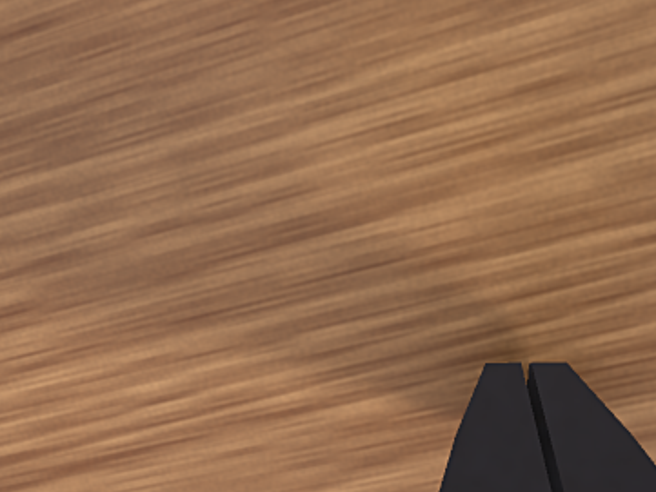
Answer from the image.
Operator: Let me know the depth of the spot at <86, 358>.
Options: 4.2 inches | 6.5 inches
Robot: 4.2 inches
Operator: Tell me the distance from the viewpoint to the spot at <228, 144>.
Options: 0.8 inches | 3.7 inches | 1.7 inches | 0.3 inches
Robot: 3.7 inches
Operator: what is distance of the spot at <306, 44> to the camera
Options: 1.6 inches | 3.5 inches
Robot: 3.5 inches
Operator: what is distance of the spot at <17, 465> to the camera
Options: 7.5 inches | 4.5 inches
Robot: 4.5 inches
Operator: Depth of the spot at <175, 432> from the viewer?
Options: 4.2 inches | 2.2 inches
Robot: 4.2 inches
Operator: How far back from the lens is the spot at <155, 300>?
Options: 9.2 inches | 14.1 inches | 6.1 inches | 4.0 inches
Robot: 4.0 inches
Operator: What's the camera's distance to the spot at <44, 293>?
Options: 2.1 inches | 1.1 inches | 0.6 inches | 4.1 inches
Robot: 4.1 inches
